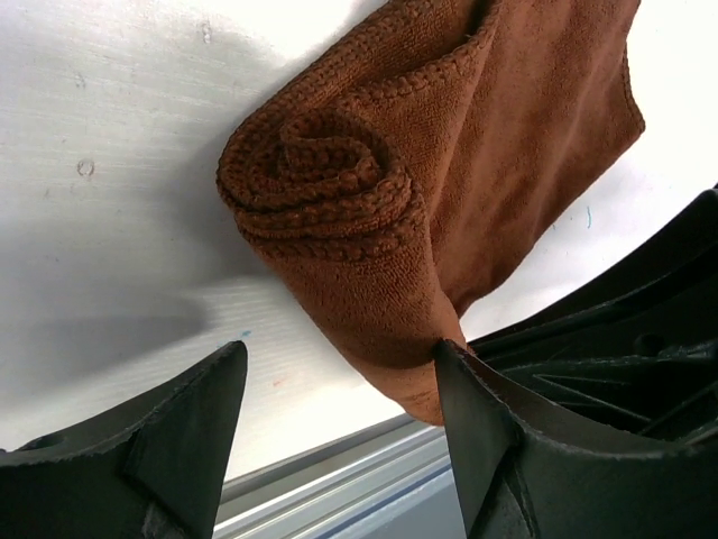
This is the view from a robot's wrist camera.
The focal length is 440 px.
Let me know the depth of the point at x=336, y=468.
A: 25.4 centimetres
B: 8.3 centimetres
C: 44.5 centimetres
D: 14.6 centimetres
A

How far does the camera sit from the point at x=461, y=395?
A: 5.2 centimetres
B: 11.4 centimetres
B

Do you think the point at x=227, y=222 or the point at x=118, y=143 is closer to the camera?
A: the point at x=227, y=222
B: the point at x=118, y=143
B

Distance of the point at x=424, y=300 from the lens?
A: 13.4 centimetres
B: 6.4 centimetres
A

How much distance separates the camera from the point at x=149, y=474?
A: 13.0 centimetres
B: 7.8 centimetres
B

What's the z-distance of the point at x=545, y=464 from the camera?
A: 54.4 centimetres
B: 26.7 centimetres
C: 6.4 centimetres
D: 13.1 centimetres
C

